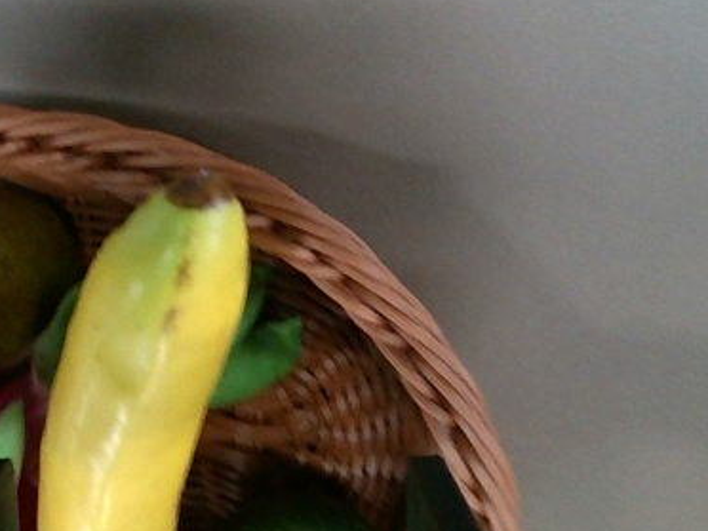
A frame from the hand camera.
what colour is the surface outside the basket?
it's a plain grey.
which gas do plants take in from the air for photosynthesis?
carbon dioxide
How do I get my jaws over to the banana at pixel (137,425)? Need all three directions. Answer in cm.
For the jaws to reach the banana at pixel (137,425), they need to travel 1.9 centimeters left, 0.5 centimeters up and 1.7 centimeters forward.
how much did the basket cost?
can't tell from a photo
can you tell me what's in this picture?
a yellow banana with a greenish tip sits in a brown woven basket alongside some green leaves and a dark round object, all on a plain grey surface.
